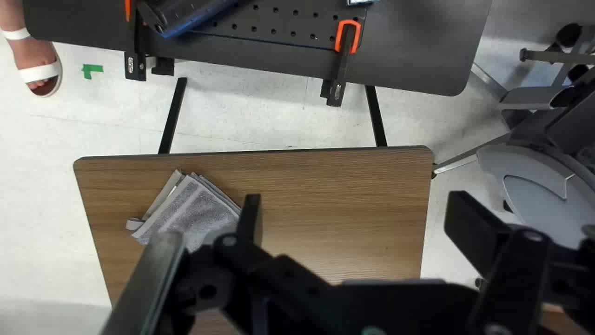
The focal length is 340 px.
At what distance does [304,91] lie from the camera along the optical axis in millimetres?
1224

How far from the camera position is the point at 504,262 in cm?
9.7

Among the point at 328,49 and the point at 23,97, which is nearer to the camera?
the point at 328,49

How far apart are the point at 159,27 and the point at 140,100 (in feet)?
2.811

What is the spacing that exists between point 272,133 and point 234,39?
77.6cm

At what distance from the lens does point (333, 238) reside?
2.093 feet

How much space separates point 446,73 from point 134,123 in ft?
3.722

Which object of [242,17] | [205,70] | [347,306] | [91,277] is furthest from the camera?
[91,277]

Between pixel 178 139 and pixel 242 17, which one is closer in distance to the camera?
pixel 242 17

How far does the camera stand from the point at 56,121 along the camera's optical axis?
4.219 ft

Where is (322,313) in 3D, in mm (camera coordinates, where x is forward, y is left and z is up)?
(78, -5, -33)

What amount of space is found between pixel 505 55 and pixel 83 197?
1311mm

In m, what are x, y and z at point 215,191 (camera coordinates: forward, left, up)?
(0.587, 0.144, -0.039)

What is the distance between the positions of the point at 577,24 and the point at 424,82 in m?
0.958

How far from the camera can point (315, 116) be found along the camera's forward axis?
4.140 feet

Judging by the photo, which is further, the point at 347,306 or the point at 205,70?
the point at 205,70

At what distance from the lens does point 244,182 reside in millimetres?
601

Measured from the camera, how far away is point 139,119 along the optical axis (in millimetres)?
1277

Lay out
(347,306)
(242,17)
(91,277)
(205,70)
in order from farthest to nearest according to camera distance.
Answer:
(91,277), (205,70), (242,17), (347,306)

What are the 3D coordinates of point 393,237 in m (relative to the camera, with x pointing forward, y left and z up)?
(0.633, -0.174, -0.126)

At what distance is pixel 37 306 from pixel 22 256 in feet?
0.968

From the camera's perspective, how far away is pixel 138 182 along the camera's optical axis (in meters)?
0.608

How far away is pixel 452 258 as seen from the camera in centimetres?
150.7
